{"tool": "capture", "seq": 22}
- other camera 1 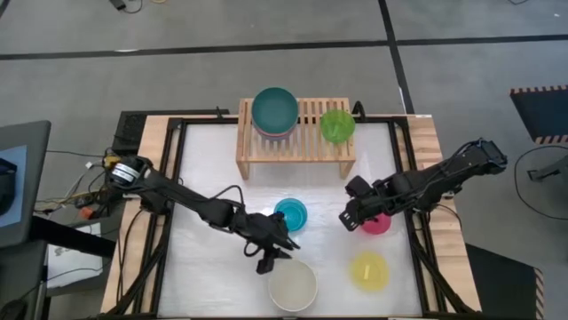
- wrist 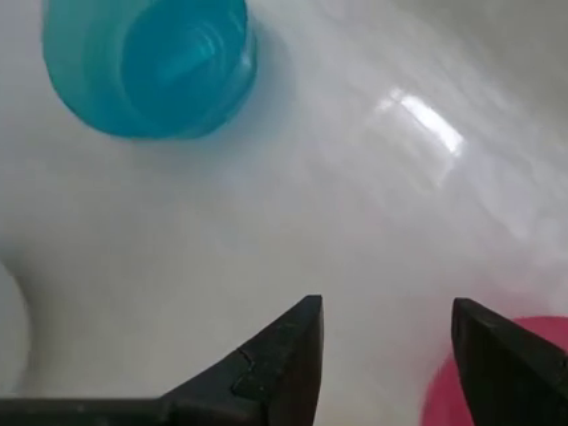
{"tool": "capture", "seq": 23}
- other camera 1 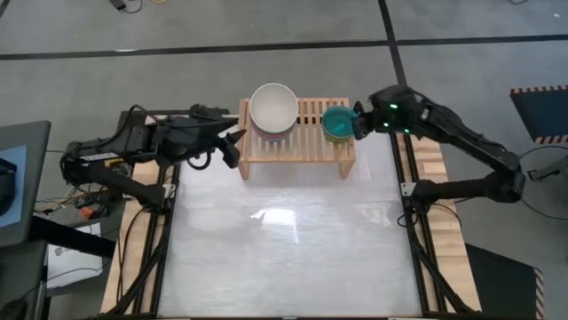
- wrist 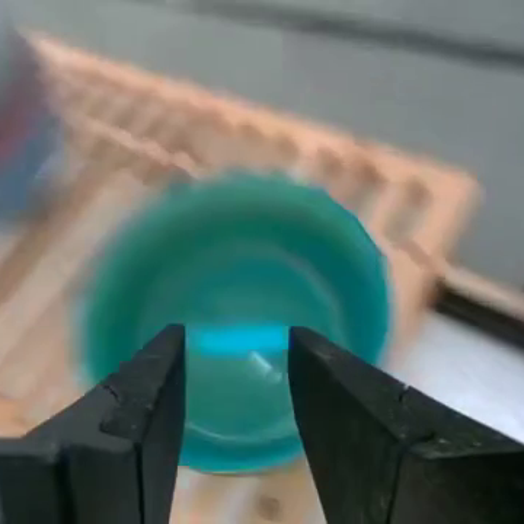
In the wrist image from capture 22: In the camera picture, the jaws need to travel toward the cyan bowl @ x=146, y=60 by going up.
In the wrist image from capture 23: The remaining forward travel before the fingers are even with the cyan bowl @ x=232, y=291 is 9.5 cm.
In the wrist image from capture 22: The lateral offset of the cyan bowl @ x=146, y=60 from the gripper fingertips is 13.7 cm left.
